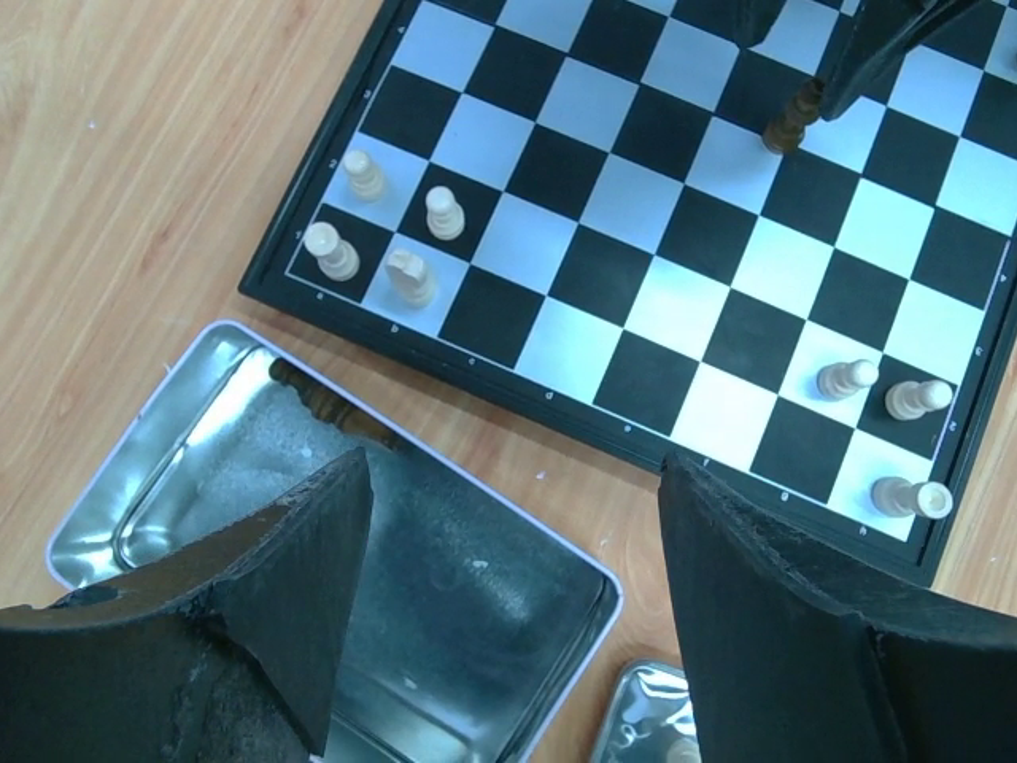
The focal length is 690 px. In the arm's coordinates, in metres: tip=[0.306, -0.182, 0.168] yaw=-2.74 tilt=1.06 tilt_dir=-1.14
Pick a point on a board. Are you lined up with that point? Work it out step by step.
Board: at (674, 266)
Spot straight below the gripper: (527, 486)
Gap right in the picture ≈ 0.063 m
Gap up in the picture ≈ 0.095 m
Picture right, in the arm's axes = (cos(yaw), sin(yaw)) = (cos(-2.74), sin(-2.74)) = (-0.920, -0.391)
Picture up, in the arm's axes = (-sin(yaw), cos(yaw)) = (0.391, -0.920)
Move = gap right × picture right + gap up × picture up = 0.063 × (-0.920, -0.391) + 0.095 × (0.391, -0.920) = (-0.021, -0.112) m
Target = tip + move = (0.306, -0.182) + (-0.021, -0.112) = (0.285, -0.294) m
Length of the move = √((-0.021)² + (-0.112)²) = 0.114 m
Lined up (within 0.02 m)? 0.114 ≥ 0.02, so no
